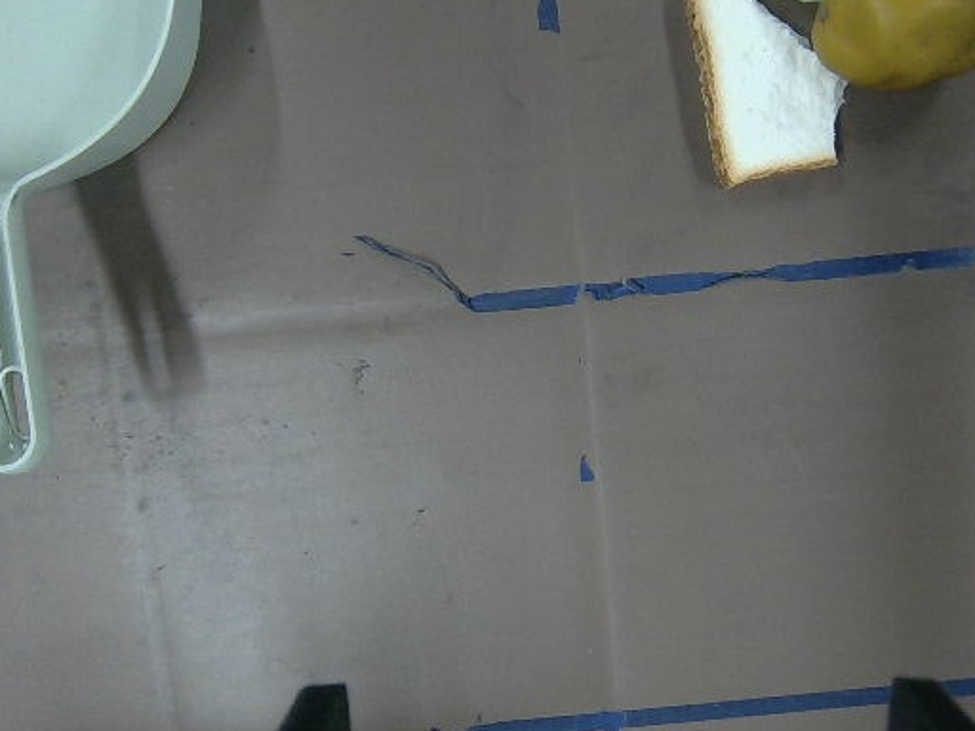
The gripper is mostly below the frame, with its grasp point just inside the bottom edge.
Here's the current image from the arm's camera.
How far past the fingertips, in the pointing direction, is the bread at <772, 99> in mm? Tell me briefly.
302 mm in the pointing direction.

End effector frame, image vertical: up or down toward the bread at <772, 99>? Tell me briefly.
In the picture, up.

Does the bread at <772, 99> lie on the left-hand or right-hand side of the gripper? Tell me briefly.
Right for the bread at <772, 99>.

